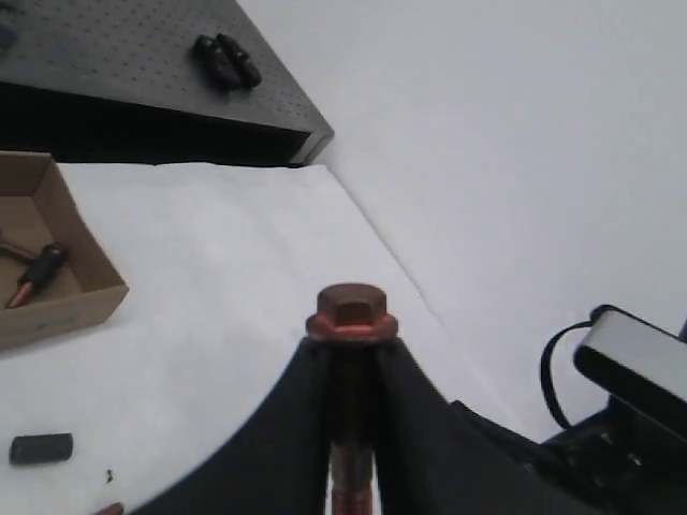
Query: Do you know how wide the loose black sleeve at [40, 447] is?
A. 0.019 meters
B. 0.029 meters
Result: A
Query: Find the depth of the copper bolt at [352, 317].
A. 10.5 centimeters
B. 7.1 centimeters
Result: A
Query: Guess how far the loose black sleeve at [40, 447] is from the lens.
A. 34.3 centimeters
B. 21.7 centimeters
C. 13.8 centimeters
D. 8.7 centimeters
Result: A
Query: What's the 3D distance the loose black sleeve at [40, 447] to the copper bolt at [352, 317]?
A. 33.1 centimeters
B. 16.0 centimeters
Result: A
